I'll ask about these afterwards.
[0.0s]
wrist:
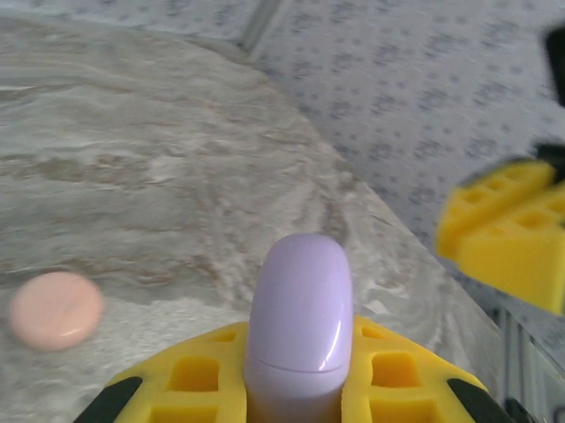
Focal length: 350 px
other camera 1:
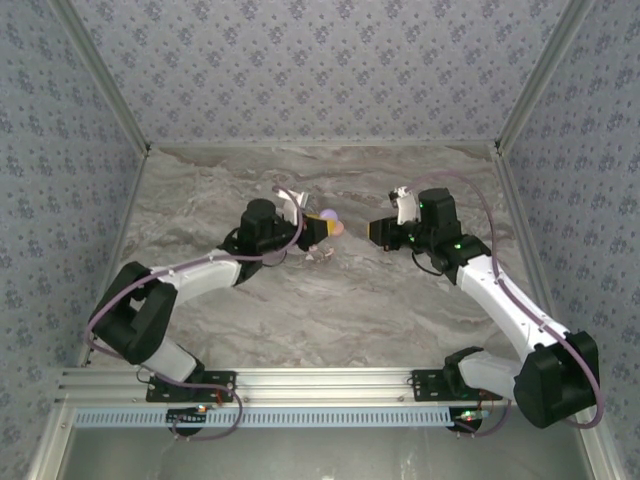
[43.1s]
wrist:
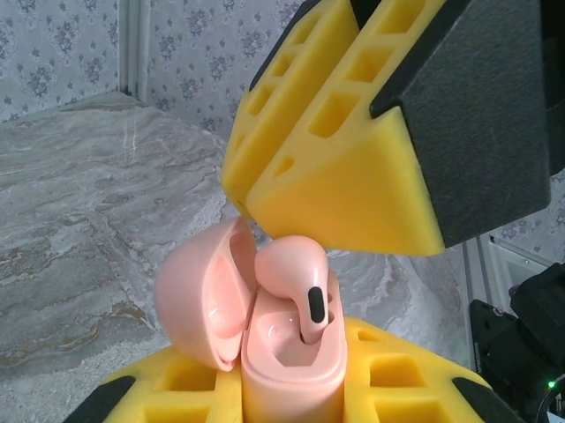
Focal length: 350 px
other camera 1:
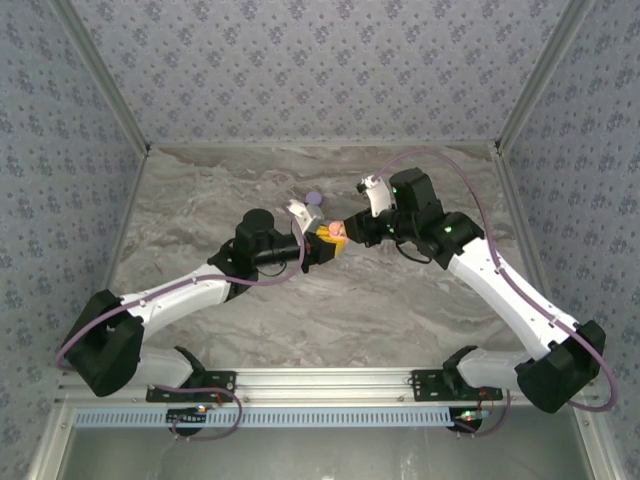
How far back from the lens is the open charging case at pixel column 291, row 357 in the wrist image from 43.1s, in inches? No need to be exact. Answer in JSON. {"value_in": 3}
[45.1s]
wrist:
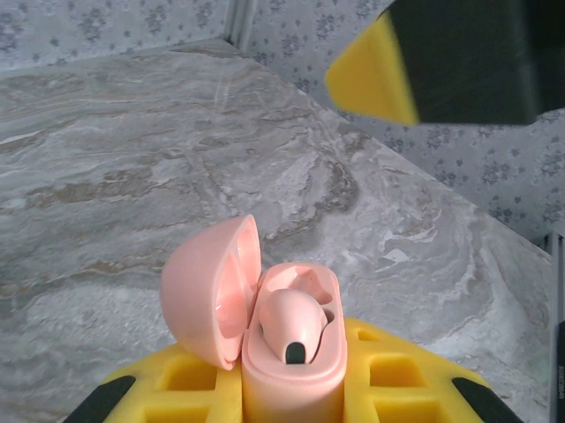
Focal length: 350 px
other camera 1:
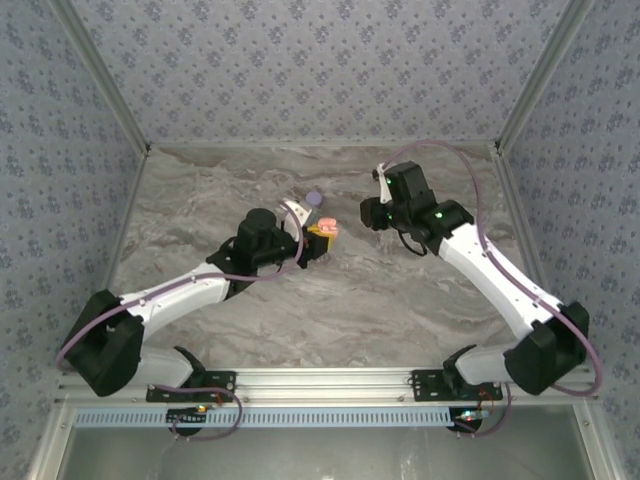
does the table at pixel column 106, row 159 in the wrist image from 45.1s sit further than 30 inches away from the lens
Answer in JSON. {"value": false}
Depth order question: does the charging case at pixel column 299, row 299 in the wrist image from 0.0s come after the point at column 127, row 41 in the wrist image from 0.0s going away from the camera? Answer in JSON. {"value": false}
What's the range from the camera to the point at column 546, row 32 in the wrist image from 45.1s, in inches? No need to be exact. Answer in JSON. {"value_in": 4}
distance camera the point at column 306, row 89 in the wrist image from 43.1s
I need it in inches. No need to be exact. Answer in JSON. {"value_in": 4}
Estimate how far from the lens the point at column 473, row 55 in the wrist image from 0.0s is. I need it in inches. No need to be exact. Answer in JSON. {"value_in": 22}
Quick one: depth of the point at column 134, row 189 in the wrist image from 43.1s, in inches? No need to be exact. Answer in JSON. {"value_in": 19}
